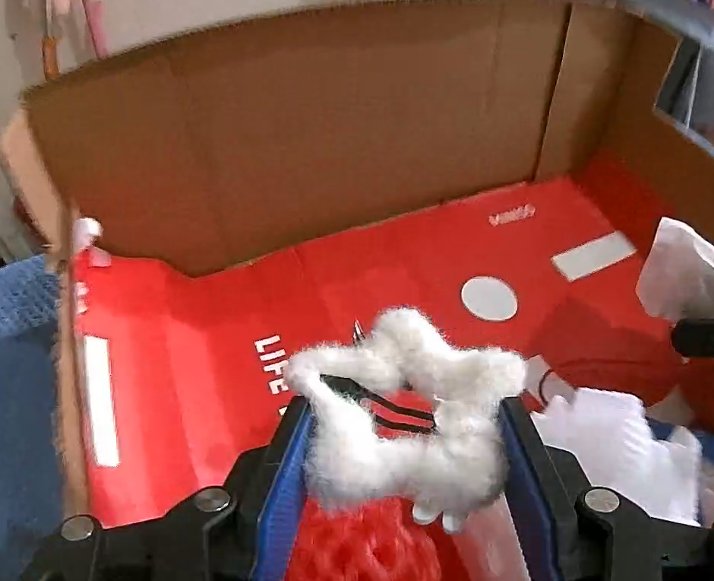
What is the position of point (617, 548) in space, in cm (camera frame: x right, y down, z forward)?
(4.1, 4.2, 5.9)

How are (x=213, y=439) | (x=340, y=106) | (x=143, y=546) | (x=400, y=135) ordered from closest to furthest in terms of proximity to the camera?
(x=143, y=546)
(x=213, y=439)
(x=340, y=106)
(x=400, y=135)

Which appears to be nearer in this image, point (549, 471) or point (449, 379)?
point (549, 471)

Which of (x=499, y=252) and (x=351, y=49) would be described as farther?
(x=499, y=252)

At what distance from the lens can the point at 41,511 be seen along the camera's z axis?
172 millimetres

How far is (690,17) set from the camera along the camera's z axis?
0.73 metres

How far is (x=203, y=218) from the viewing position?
235 millimetres

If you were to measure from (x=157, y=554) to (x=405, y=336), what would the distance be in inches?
3.44

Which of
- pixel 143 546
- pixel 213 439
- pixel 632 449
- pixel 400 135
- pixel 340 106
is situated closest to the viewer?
pixel 143 546

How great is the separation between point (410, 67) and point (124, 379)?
198 millimetres

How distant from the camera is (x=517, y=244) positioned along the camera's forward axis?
0.909 feet

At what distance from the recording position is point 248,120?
20.5 centimetres

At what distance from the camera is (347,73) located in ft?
0.68

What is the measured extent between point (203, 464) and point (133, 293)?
0.09m

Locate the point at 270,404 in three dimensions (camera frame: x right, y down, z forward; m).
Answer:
(-0.041, 0.053, 0.213)

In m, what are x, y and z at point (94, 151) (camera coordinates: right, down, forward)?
(-0.120, -0.061, 0.182)

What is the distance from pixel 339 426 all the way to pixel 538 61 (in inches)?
9.27

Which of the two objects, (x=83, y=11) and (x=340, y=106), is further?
(x=83, y=11)

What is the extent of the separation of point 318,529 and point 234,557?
6.5 cm

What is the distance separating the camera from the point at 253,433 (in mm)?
203

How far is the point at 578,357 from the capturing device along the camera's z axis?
22.4 centimetres

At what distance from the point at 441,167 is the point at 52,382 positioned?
0.854ft

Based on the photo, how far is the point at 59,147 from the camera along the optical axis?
0.17 meters
